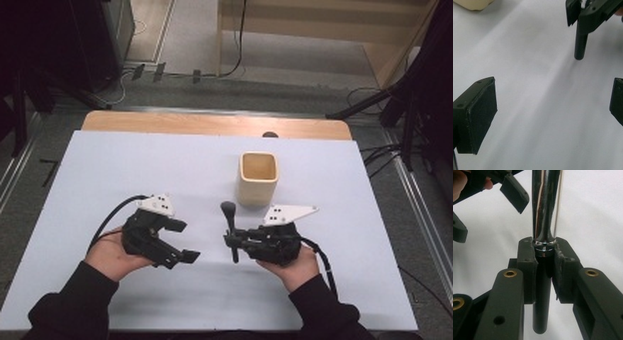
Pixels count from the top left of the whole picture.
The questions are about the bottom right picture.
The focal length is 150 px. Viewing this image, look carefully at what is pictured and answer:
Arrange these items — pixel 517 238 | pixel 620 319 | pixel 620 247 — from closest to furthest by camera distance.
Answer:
pixel 620 319, pixel 620 247, pixel 517 238

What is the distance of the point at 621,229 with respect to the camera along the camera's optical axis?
22.4 centimetres

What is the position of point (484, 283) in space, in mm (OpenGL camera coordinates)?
(-79, -41, -224)

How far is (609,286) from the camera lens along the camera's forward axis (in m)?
0.07

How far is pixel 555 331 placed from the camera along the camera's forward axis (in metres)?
0.16

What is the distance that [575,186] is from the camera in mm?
334

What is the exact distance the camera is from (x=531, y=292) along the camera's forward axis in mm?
86

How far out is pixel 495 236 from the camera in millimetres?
292

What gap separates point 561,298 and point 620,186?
29.2 cm

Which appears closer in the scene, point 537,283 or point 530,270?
point 530,270

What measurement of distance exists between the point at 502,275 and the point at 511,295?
17 mm

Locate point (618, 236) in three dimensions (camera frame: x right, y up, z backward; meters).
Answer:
(0.110, 0.026, -0.216)

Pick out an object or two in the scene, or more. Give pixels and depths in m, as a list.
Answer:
- handle (541, 300): 0.112 m

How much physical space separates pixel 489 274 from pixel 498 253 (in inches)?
1.62

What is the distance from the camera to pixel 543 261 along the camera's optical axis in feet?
0.33

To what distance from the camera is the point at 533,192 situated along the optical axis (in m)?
0.09

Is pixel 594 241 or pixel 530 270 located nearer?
pixel 530 270
